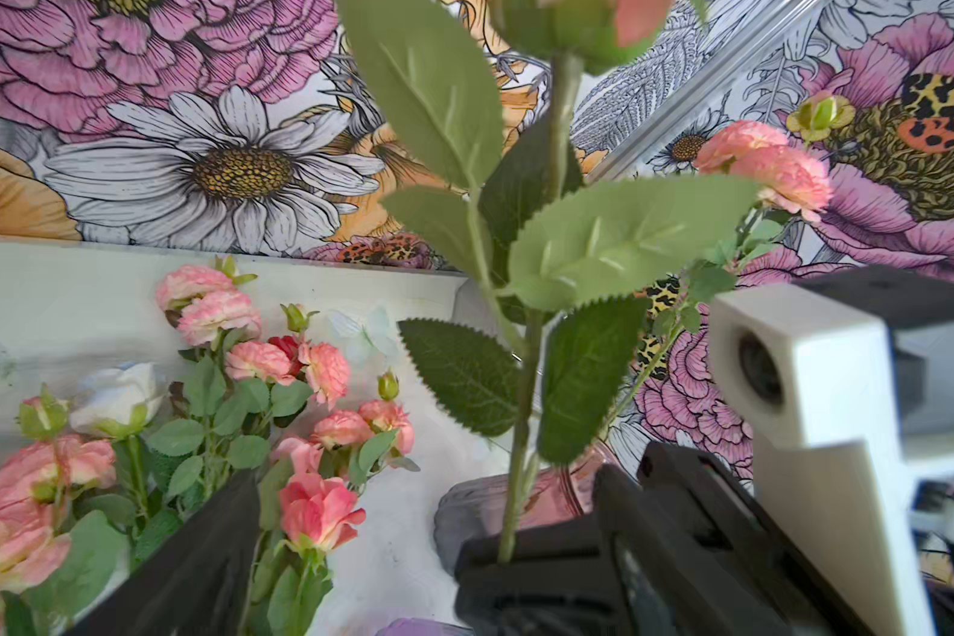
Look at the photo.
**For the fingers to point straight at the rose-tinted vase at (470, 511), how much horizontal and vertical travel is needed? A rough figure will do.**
4 centimeters to the right; 36 centimeters down.

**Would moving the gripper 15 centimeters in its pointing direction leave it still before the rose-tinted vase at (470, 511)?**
Yes.

